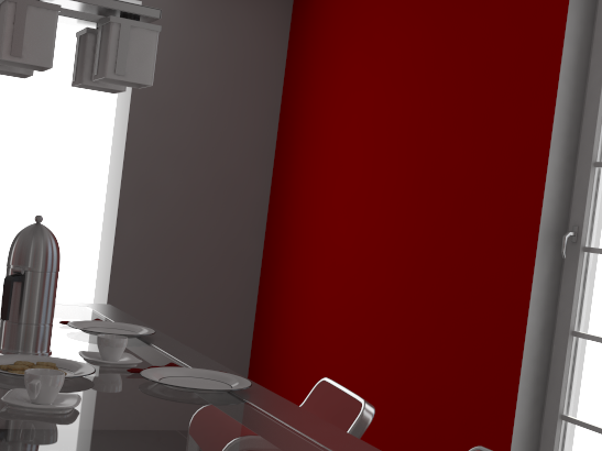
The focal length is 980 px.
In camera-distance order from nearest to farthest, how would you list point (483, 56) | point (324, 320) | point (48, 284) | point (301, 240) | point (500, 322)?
point (48, 284) → point (500, 322) → point (483, 56) → point (324, 320) → point (301, 240)

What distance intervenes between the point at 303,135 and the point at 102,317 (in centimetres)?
293

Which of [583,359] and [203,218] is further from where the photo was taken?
[203,218]

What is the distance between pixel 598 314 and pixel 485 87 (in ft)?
3.53

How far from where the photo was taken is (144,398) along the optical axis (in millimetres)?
1716

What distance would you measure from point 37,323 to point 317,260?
3246 mm

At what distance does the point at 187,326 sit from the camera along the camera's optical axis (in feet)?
18.6

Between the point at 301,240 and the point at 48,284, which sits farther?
the point at 301,240

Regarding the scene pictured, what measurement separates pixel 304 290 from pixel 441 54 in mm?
1597

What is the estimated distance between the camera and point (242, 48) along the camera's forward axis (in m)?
5.70

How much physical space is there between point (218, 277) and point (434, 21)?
6.93 ft

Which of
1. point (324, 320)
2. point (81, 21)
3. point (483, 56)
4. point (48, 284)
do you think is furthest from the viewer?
point (324, 320)

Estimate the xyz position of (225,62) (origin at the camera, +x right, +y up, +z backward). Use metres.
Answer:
(-0.44, 0.94, -5.66)

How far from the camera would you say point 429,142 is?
4310 mm

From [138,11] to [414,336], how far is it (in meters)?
2.60

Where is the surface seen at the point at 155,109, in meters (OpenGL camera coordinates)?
(-0.81, 0.65, -5.50)

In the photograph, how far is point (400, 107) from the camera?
15.0ft

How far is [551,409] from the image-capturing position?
141 inches

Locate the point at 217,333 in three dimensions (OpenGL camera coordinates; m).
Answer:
(-0.49, -0.64, -5.74)

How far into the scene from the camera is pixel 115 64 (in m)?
1.95

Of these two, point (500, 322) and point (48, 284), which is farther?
point (500, 322)

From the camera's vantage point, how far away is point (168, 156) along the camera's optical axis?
5550mm

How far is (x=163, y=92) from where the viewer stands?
5.51 metres
